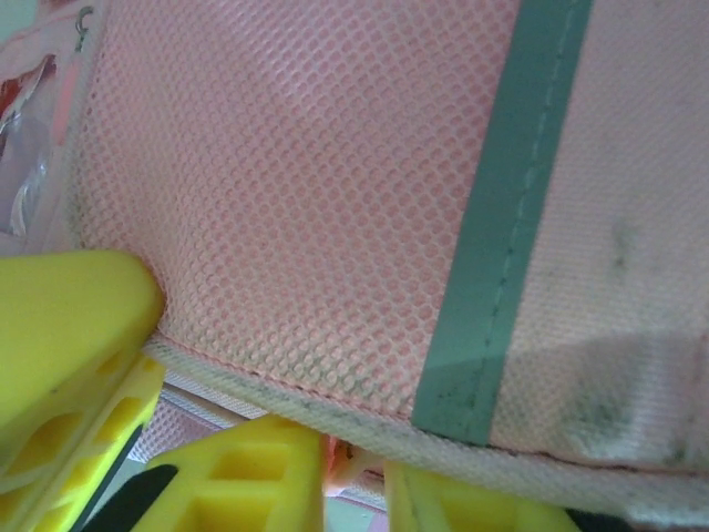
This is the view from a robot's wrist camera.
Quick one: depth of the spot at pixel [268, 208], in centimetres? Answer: The camera is 7.8 centimetres from the spot at pixel [268, 208].
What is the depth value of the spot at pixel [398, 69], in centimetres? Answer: The spot at pixel [398, 69] sits about 7.4 centimetres away.
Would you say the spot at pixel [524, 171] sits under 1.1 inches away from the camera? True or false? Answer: False
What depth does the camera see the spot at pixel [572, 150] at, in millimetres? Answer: Approximately 66 millimetres.
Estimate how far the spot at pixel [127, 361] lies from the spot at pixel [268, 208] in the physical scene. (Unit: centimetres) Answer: Straight line: 3.9 centimetres.
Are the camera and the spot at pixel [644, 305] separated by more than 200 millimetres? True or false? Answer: False
